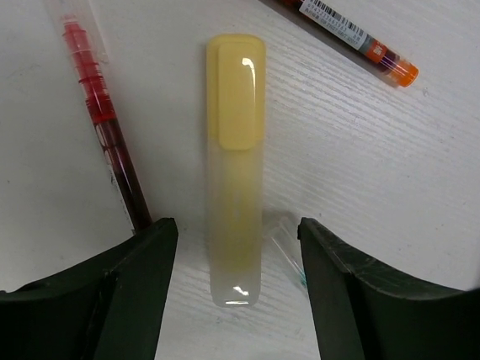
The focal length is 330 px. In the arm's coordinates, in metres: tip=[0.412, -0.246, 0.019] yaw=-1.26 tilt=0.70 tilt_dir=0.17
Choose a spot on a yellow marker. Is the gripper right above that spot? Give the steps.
Yellow marker: at (235, 56)
Spot straight below the gripper: (237, 224)
Gap right in the picture ≈ -0.001 m
Gap up in the picture ≈ 0.070 m
Picture right, in the arm's axes = (cos(yaw), sin(yaw)) = (cos(-1.26), sin(-1.26)) = (0.306, -0.952)
Picture up, in the arm's axes = (-sin(yaw), cos(yaw)) = (0.952, 0.306)
Move = gap right * picture right + gap up * picture up = -0.001 * (0.306, -0.952) + 0.070 * (0.952, 0.306) = (0.066, 0.022) m
New position = tip + move = (0.412, -0.246) + (0.066, 0.022) = (0.478, -0.224) m
Length of the move = sqrt(0.066^2 + 0.022^2) = 0.070 m
Lined up (within 0.02 m)? 0.070 >= 0.02, so no
